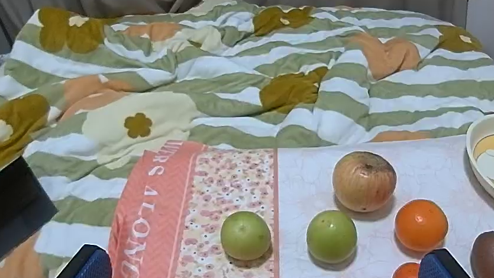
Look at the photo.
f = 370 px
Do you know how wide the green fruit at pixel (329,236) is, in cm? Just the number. 5
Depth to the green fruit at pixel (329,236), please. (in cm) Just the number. 34
